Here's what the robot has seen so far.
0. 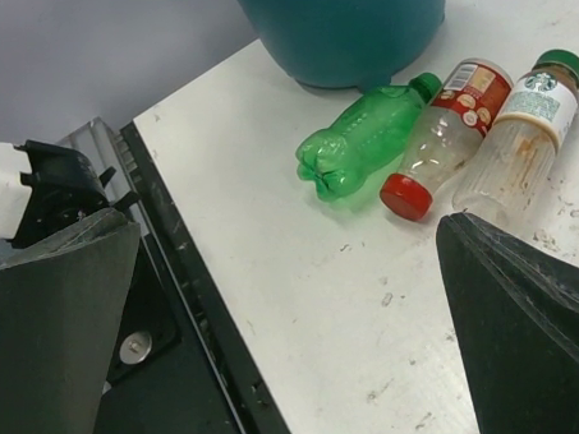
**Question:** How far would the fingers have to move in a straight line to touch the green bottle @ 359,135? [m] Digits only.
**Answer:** 0.324

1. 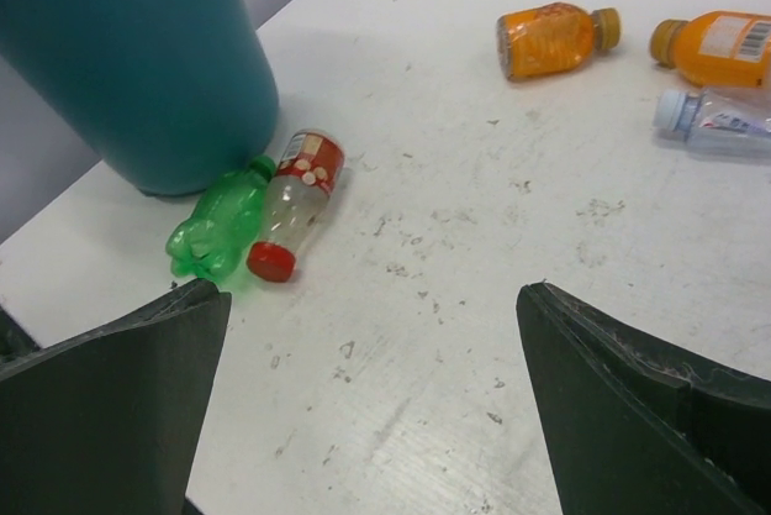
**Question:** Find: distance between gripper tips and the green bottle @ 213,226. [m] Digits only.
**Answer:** 0.341

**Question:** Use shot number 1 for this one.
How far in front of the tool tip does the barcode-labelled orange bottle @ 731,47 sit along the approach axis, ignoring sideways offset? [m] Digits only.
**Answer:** 0.311

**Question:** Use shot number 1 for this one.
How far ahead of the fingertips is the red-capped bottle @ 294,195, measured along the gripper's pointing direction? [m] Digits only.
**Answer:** 0.246

